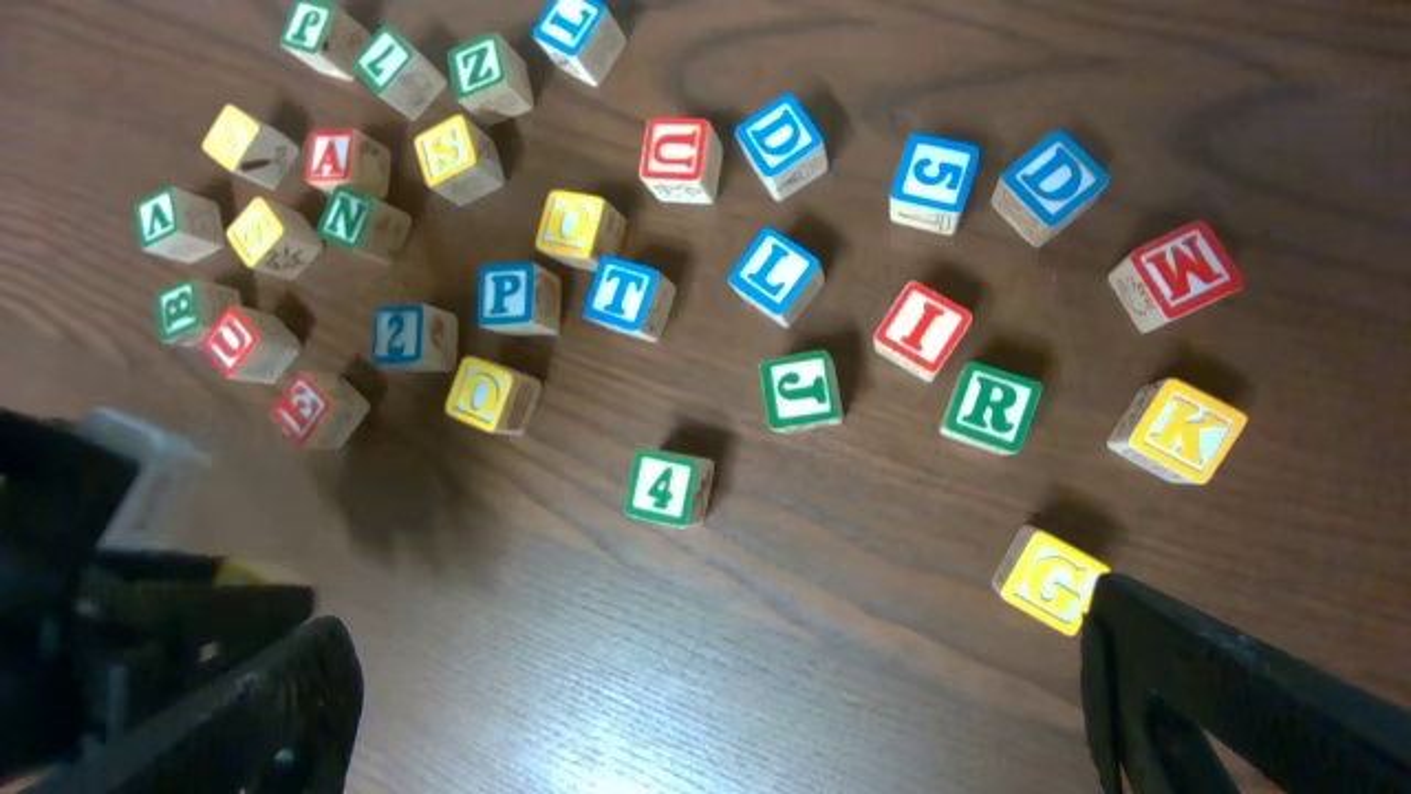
the yellow letter block at (492,398) camera range:
34 centimeters
the yellow letter block at (492,398) grasp width:
4 centimeters
the red-edged block at (918,334) width, estimated:
3 centimeters
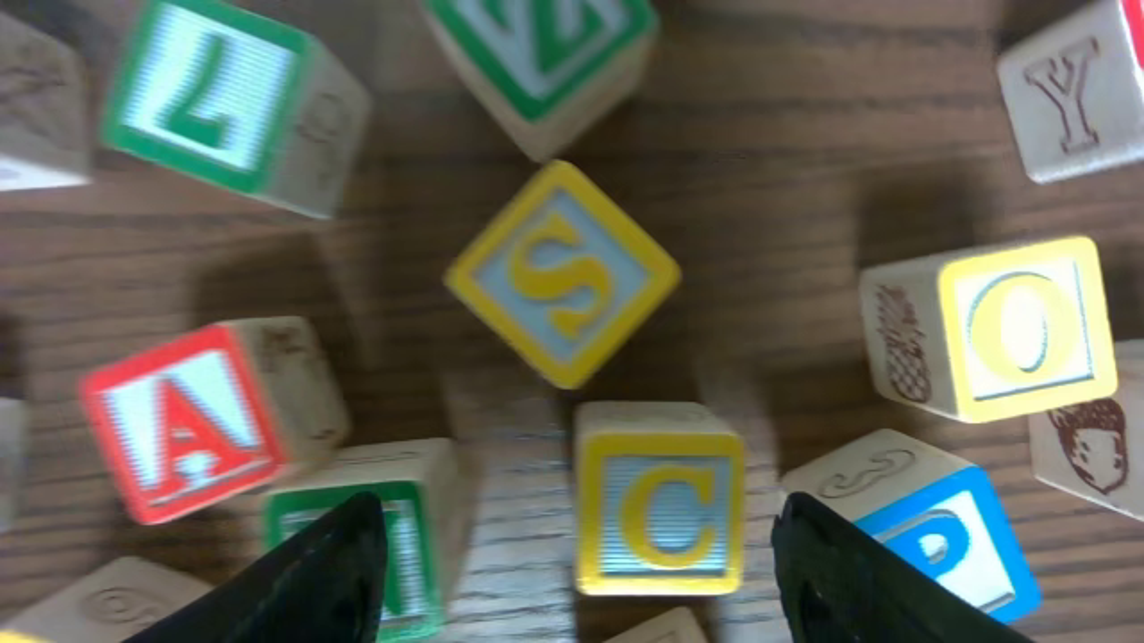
the red-edged block at (217,411) camera range:
10 centimeters
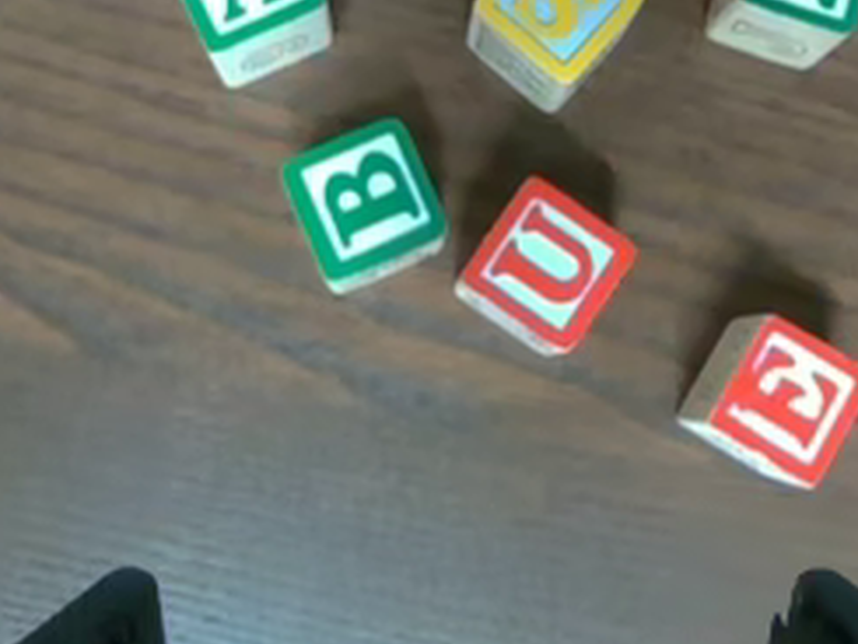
the yellow-faced cube at (558,5) camera range:
27 centimeters
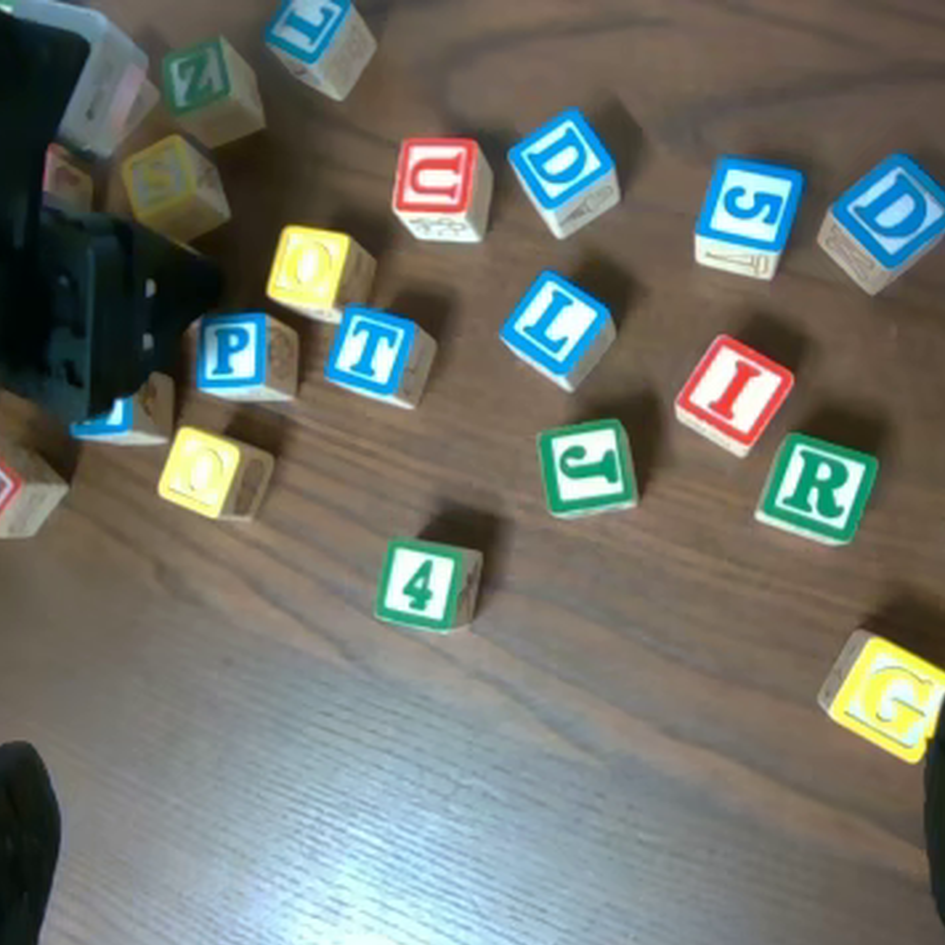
the yellow cube at (882,691) camera range:
27 centimeters
